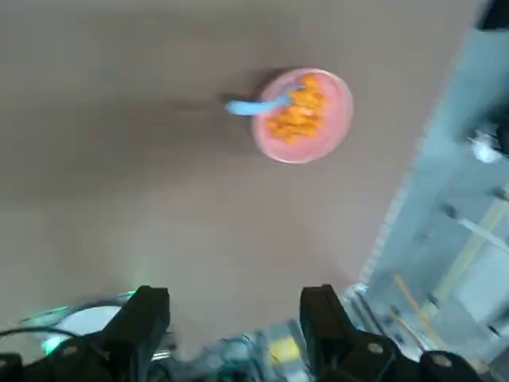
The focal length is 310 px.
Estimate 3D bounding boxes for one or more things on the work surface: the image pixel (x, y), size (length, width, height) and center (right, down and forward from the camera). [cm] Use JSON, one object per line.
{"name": "pink bowl", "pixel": [338, 114], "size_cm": [13.6, 12.8, 6.1], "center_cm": [5.9, -10.9, 43.5]}

